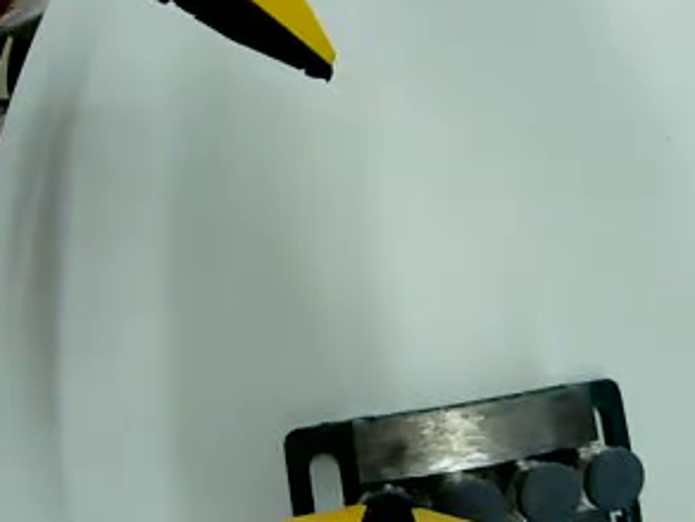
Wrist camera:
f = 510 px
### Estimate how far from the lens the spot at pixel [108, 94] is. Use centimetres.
26.8 cm

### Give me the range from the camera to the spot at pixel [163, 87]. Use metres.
0.265 m

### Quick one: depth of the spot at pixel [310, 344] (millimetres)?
208 mm

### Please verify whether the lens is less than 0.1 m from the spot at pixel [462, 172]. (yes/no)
no

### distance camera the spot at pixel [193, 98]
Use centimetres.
26.0 cm

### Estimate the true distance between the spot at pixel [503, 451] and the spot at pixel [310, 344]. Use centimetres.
9.3 cm

